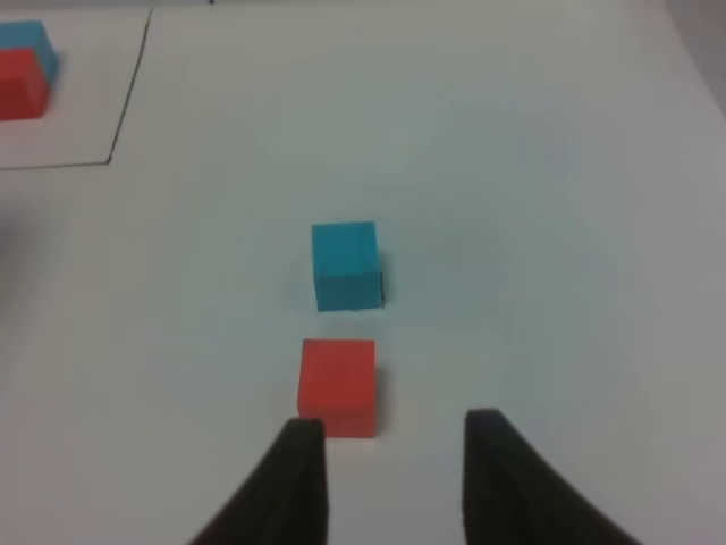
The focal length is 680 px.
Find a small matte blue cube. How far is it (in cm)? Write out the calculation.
Pixel: (346, 266)
Endpoints: (344, 223), (349, 309)
Span in the image = √((349 − 344)² + (309 − 223)²) = 86 px
Physical span ≈ 5.5 cm
Distance from the camera = focal length × physical span ÷ span in the image = 680 × 5.5 ÷ 86 = 43.5 cm
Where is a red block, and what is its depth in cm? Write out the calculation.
Pixel: (336, 394)
Endpoints: (336, 340), (336, 436)
Span in the image = 436 − 340 = 96 px
Physical span ≈ 5.4 cm
Distance from the camera = focal length × physical span ÷ span in the image = 680 × 5.4 ÷ 96 = 38.3 cm
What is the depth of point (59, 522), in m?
0.36
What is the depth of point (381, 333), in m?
0.43
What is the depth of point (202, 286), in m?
0.46
